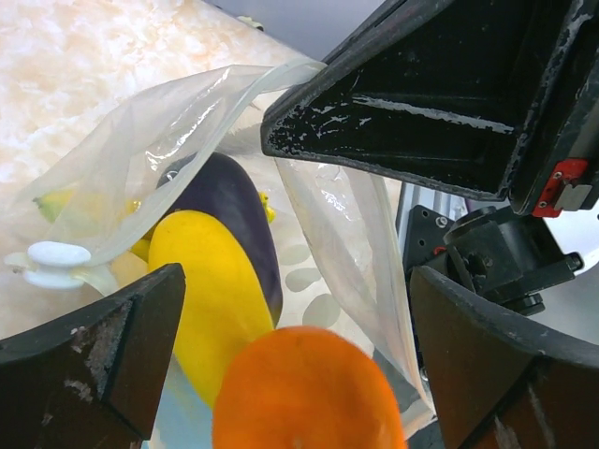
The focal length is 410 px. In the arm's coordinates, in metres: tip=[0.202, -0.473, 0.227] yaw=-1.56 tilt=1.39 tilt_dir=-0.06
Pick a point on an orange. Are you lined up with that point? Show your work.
Orange: at (302, 387)
Going straight down, the gripper lands at: (251, 320)
Gap right in the image ≈ 0.012 m
Gap up in the image ≈ -0.035 m
Image right, in the arm's axes = (cos(yaw), sin(yaw)) = (cos(-1.56), sin(-1.56)) = (0.011, -1.000)
Image up, in the arm's axes = (-sin(yaw), cos(yaw)) = (1.000, 0.011)
Move = gap right × image right + gap up × image up = 0.012 × (0.011, -1.000) + (-0.035) × (1.000, 0.011) = (-0.035, -0.012) m
Goal = tip + move = (0.202, -0.473) + (-0.035, -0.012) = (0.167, -0.485) m
Length of the move = √((-0.035)² + (-0.012)²) = 0.037 m
Lined up (within 0.02 m)? 0.037 ≥ 0.02, so no
